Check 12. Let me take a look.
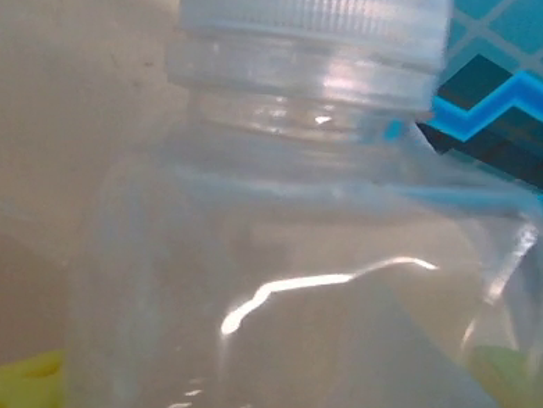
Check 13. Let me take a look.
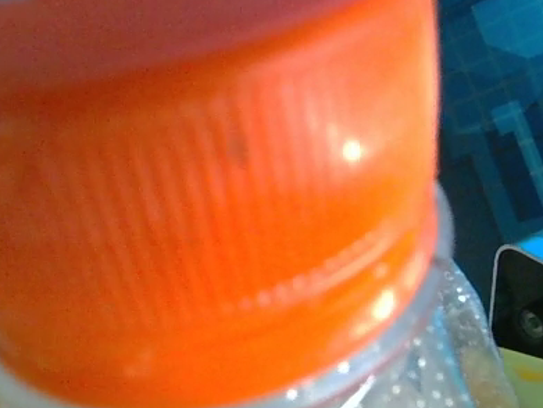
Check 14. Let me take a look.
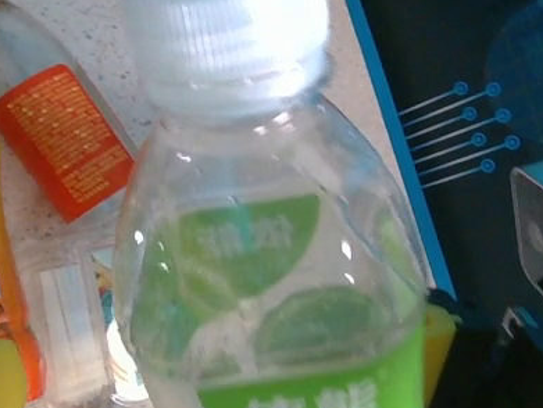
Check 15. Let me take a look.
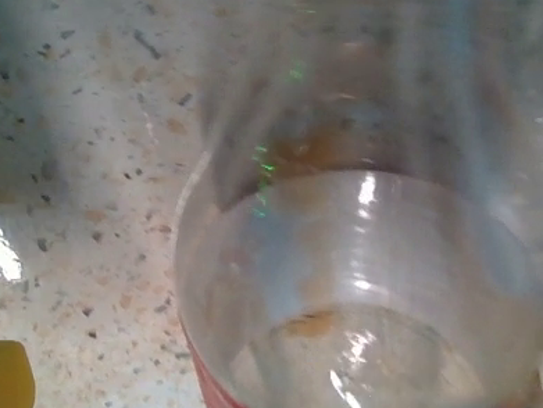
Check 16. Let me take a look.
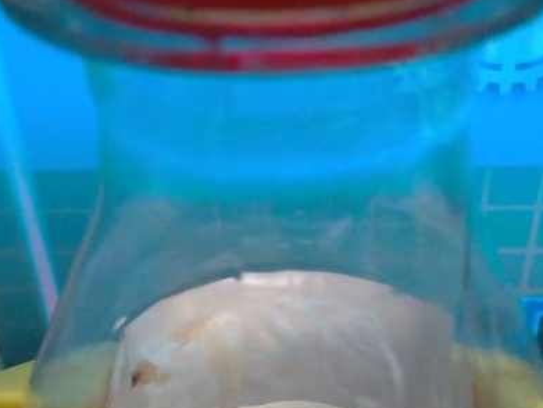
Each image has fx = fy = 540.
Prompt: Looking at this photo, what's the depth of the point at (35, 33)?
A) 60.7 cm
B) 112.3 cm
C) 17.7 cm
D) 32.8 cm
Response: D)

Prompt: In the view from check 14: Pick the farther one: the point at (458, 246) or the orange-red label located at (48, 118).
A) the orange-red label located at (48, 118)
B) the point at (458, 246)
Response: B)

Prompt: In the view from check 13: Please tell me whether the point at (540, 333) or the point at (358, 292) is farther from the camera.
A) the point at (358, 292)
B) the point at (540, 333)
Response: B)

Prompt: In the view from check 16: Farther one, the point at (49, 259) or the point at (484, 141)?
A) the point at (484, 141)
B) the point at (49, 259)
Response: B)

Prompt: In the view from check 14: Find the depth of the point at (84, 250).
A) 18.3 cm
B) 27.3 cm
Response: B)

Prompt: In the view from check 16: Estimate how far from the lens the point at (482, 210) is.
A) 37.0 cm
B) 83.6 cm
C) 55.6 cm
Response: A)

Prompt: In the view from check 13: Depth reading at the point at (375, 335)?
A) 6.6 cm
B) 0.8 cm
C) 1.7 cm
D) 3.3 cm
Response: A)

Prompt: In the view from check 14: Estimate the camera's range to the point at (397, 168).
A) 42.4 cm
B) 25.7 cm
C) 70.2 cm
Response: C)

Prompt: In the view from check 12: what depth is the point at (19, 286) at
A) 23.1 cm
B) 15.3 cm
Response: A)

